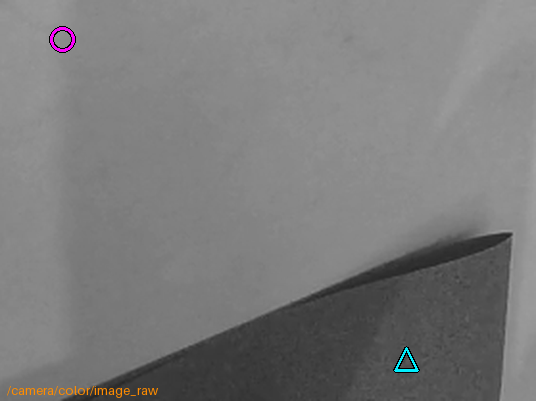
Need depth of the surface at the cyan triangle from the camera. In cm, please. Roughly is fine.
about 10 centimeters
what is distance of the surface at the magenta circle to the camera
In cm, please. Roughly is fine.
about 6 centimeters
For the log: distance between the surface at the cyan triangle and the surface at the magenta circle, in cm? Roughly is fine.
about 6 centimeters
